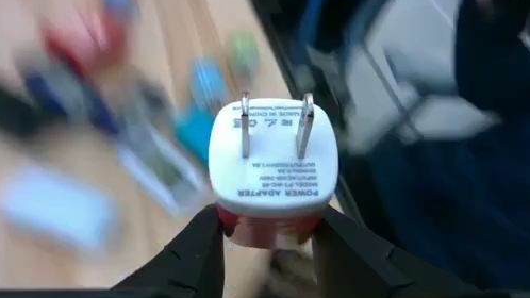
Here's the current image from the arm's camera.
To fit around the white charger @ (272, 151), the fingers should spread 0.03 m.
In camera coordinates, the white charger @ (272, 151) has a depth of 0.08 m.
